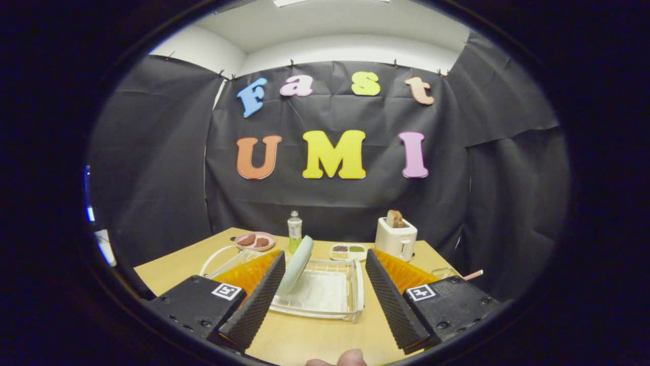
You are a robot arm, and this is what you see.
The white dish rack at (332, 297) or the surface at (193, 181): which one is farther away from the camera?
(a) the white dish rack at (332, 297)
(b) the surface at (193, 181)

b

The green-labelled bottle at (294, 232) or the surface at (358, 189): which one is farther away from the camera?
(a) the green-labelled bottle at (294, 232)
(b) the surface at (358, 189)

b

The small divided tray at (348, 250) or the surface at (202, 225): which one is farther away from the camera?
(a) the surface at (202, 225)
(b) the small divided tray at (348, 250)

a

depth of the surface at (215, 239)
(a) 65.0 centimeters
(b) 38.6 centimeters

a

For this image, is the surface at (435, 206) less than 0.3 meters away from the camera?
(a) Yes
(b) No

b

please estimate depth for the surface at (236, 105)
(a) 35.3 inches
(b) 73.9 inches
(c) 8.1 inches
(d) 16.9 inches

a

